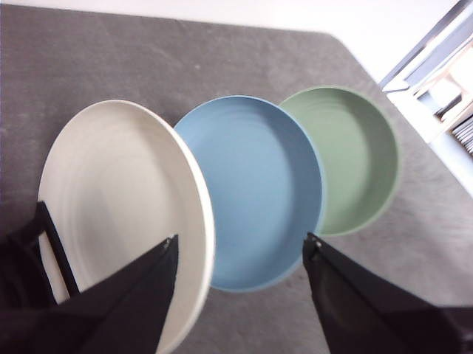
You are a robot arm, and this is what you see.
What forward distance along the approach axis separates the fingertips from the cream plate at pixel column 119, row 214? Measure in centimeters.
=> 15.2 cm
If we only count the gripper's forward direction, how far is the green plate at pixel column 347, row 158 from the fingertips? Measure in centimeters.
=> 31.8 cm
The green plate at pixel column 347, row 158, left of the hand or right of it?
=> right
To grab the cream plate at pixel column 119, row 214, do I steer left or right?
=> left
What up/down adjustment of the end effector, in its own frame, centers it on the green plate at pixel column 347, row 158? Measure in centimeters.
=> down by 6.2 cm
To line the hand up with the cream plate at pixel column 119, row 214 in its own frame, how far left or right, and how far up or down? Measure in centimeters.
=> left by 10.8 cm, down by 6.3 cm
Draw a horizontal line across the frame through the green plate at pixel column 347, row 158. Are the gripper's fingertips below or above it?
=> below
